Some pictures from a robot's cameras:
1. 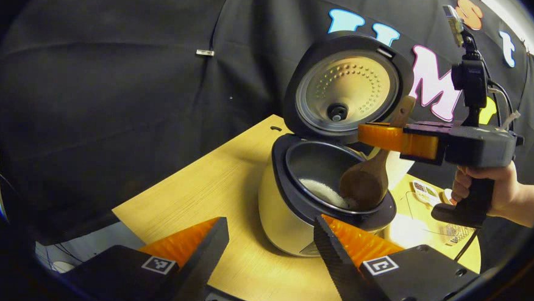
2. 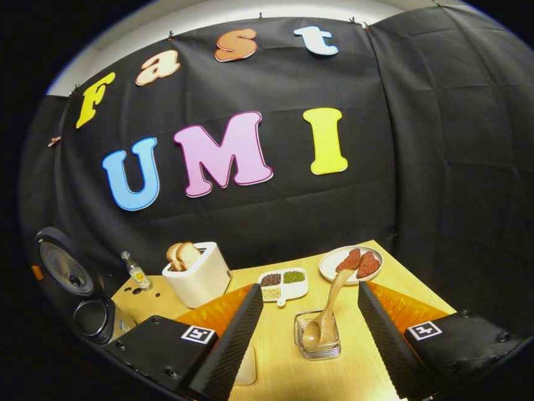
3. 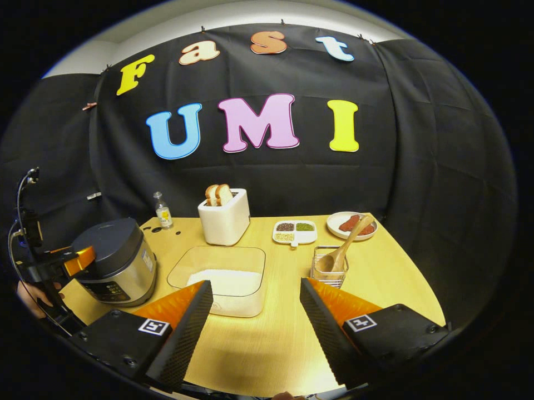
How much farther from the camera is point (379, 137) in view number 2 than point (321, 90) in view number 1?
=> 456mm
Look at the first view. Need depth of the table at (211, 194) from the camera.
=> 384mm
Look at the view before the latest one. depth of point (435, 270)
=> 669mm
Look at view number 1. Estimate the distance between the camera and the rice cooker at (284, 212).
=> 248mm
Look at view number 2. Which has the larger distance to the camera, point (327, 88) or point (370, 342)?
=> point (327, 88)
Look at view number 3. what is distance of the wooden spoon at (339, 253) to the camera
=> 355mm
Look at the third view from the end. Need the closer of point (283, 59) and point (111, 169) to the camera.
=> point (111, 169)
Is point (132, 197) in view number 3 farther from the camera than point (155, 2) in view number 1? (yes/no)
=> yes
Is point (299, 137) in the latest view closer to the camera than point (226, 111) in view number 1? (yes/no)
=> yes
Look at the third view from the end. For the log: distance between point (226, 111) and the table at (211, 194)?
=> 653mm
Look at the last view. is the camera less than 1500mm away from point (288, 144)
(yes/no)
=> yes
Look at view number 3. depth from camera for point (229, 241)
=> 594mm
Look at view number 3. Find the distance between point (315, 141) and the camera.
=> 807mm
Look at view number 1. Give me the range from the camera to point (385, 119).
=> 356mm
